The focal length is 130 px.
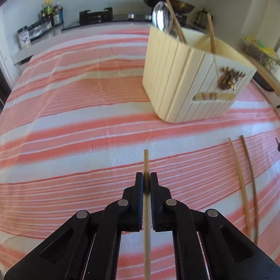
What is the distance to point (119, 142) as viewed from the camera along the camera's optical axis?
0.584 feet

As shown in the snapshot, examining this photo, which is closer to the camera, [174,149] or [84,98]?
[174,149]

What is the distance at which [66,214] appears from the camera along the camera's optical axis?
123mm

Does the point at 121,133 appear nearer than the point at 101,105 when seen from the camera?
Yes

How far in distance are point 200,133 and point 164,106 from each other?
0.075m

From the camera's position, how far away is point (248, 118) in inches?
9.44

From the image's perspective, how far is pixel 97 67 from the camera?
0.876 ft

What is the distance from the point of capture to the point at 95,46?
340 mm

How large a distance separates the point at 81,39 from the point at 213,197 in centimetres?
58.3

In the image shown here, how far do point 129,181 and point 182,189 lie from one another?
0.067 meters

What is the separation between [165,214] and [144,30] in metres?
0.575

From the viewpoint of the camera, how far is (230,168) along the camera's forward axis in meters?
0.172

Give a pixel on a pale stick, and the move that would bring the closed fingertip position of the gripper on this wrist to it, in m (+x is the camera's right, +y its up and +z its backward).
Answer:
(146, 159), offset (0.002, 0.016, -0.013)

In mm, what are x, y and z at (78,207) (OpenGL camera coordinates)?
(-73, -78, -130)

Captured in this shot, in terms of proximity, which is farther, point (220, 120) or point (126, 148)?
point (220, 120)

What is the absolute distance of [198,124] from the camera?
0.208m

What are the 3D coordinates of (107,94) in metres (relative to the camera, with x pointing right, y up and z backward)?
(-0.057, 0.080, -0.221)

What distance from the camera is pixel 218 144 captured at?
0.192 metres

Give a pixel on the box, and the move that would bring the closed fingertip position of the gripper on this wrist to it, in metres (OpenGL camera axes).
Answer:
[180,90], offset (0.044, 0.097, -0.019)
